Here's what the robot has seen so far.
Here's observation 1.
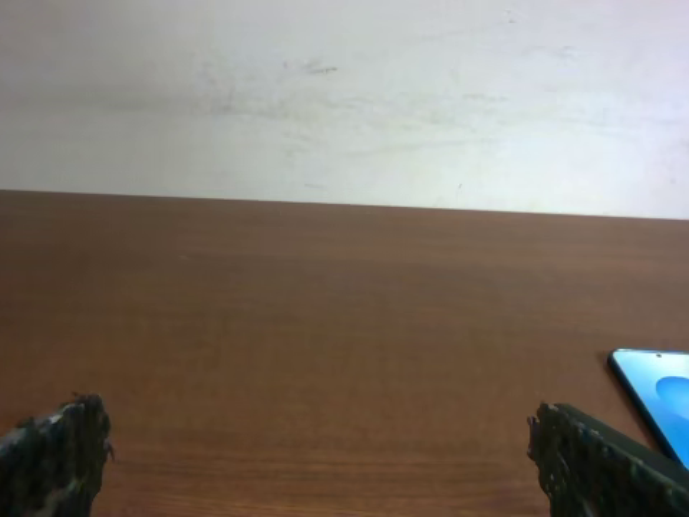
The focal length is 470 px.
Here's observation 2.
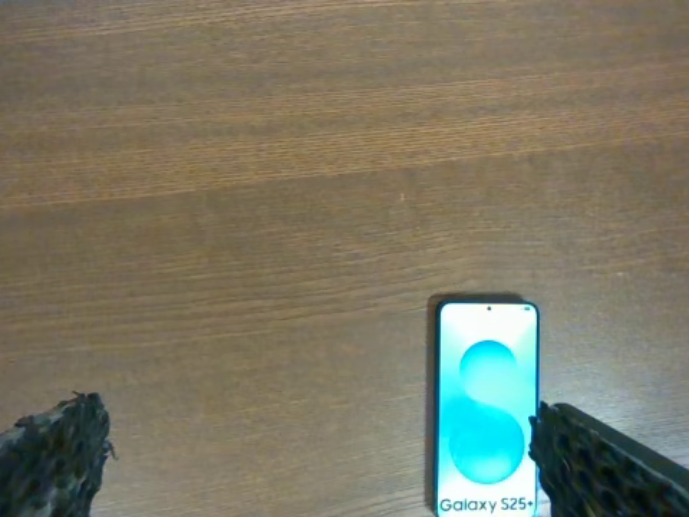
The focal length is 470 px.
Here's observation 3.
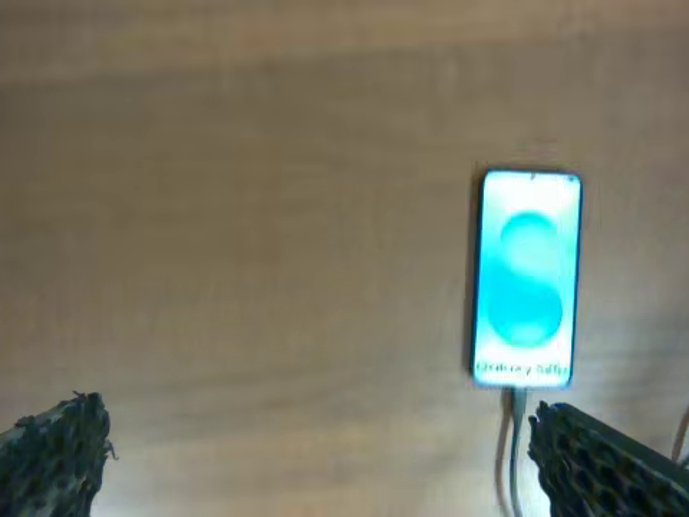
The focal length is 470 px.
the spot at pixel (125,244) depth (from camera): 343 mm
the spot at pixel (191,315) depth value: 346 mm
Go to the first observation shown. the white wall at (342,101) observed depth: 568 mm
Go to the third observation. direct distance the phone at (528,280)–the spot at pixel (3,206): 398 mm
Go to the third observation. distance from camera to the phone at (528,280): 354 mm
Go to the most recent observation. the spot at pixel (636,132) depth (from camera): 367 mm
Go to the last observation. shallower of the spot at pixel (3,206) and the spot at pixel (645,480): the spot at pixel (645,480)
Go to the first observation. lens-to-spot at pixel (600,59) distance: 536 mm
